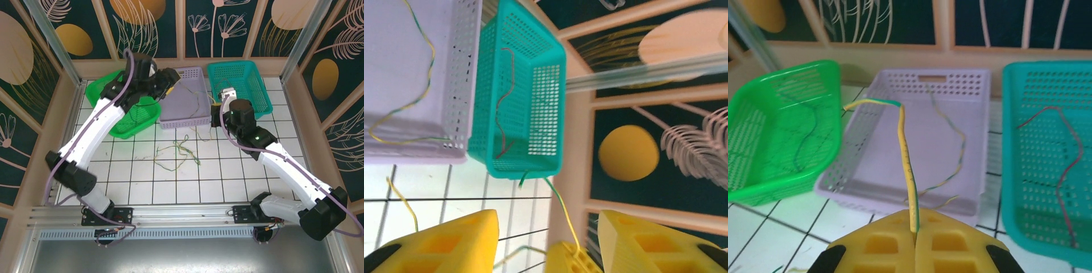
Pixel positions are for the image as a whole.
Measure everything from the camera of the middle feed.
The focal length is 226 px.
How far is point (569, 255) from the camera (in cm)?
22.5
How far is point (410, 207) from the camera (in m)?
0.38
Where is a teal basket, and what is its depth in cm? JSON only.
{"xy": [535, 85], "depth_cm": 64.7}
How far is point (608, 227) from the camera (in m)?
0.08
